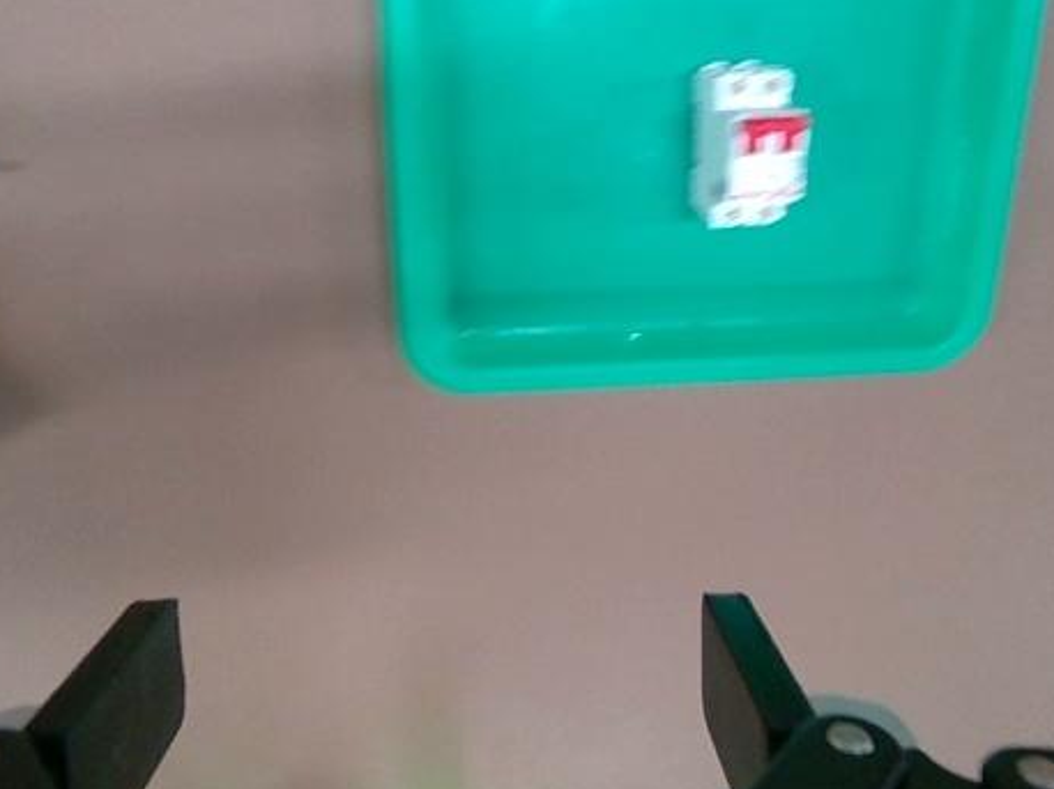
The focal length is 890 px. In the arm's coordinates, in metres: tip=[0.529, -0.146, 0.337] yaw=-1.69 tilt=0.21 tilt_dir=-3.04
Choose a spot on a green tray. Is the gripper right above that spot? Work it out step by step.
Green tray: at (553, 8)
Spot straight below the gripper: (443, 207)
Gap right in the picture ≈ 0.060 m
Gap up in the picture ≈ 0.100 m
Picture right, in the arm's axes = (cos(yaw), sin(yaw)) = (cos(-1.69), sin(-1.69)) = (-0.119, -0.993)
Picture up, in the arm's axes = (-sin(yaw), cos(yaw)) = (0.993, -0.119)
Move = gap right × picture right + gap up × picture up = 0.060 × (-0.119, -0.993) + 0.100 × (0.993, -0.119) = (0.092, -0.071) m
New position = tip + move = (0.529, -0.146) + (0.092, -0.071) = (0.621, -0.217) m
Length of the move = √(0.092² + (-0.071)²) = 0.116 m
Lined up (within 0.02 m)? 0.116 ≥ 0.02, so no
